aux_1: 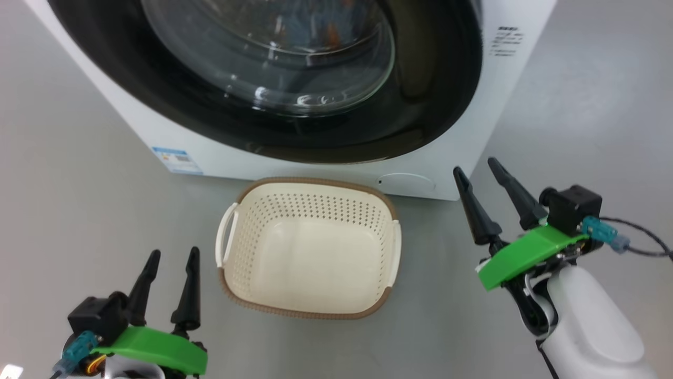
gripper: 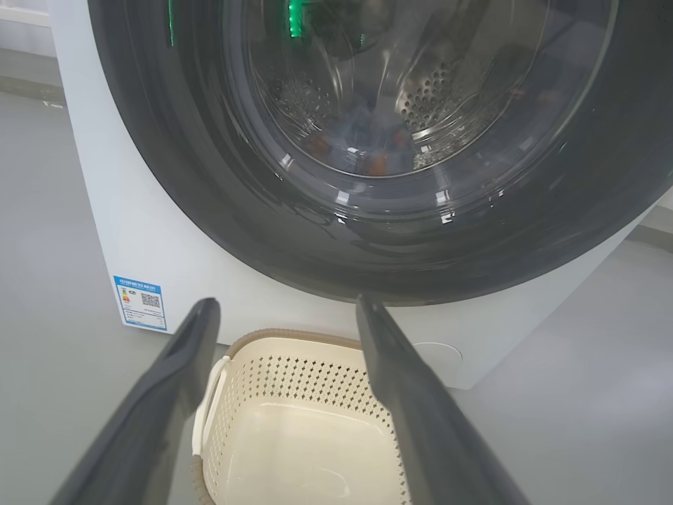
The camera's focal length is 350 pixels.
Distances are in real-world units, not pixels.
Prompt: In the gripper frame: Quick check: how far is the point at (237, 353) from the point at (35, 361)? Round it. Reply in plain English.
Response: roughly 32 centimetres

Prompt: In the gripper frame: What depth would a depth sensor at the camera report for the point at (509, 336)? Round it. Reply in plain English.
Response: 50 centimetres from the camera.

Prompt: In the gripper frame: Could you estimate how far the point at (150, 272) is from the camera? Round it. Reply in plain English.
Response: 43 centimetres or so.

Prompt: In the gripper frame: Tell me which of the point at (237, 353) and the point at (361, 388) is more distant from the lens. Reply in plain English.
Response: The point at (361, 388), by depth.

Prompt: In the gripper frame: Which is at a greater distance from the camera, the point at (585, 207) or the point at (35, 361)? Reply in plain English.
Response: The point at (35, 361) is further away.

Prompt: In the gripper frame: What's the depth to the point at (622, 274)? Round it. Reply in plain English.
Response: Somewhere near 112 centimetres.

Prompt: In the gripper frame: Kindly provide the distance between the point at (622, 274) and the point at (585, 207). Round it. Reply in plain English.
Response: About 104 centimetres, straight-line.

